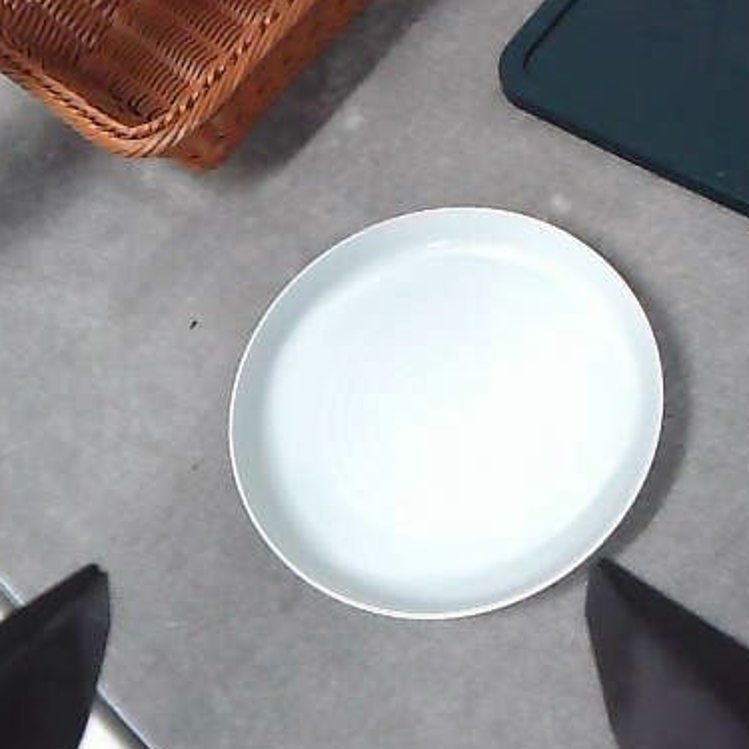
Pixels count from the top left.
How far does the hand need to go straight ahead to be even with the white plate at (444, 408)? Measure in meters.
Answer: 0.255 meters.
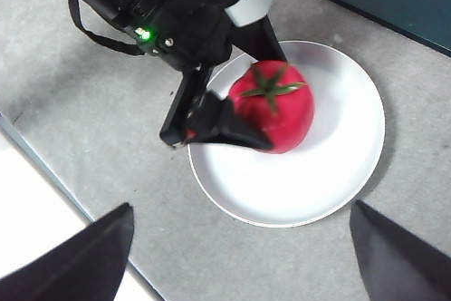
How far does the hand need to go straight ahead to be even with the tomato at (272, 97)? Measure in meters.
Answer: 0.208 meters.
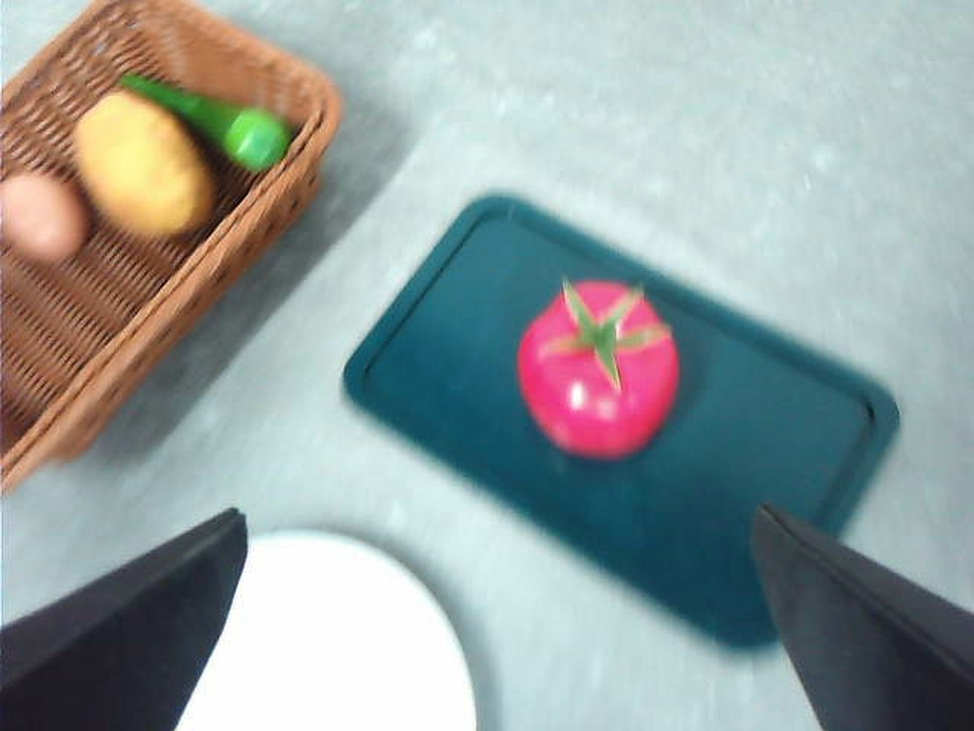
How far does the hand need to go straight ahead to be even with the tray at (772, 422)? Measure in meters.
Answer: 0.219 meters.
